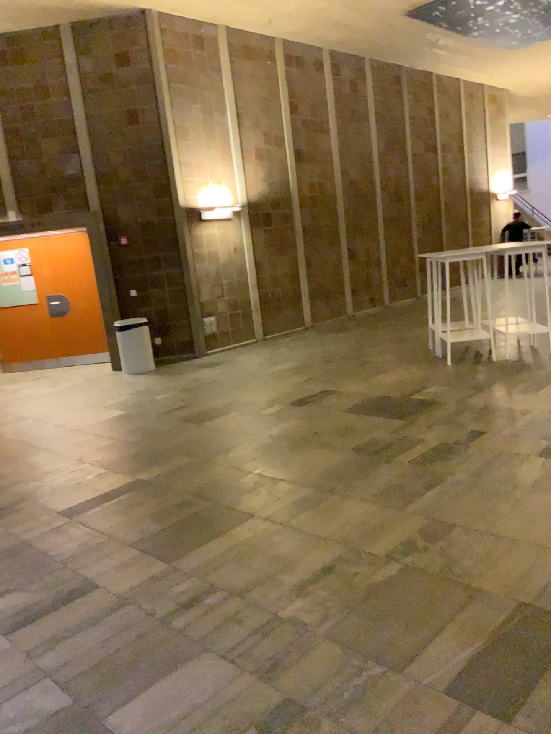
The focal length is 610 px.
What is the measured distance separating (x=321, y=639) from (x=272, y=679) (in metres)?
0.26

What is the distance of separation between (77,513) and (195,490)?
0.71 meters

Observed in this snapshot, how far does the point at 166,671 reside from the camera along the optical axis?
2.18 m

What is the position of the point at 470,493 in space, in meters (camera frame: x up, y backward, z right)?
(-0.73, -3.30, 1.06)

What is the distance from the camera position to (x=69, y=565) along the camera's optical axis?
3051 mm

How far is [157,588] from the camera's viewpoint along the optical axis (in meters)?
2.74

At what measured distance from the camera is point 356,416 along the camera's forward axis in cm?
493

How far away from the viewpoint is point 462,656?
207cm

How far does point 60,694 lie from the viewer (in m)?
2.14

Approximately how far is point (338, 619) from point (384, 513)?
93 centimetres

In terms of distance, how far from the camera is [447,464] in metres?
3.74

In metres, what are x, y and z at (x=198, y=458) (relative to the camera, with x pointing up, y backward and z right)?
(-0.72, -4.38, -0.55)

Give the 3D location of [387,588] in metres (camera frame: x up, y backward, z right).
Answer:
(-0.94, -2.52, 0.47)

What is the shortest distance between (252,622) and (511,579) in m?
1.06

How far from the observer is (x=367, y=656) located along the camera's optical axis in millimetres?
2129

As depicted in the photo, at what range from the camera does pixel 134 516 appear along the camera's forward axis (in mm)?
3535
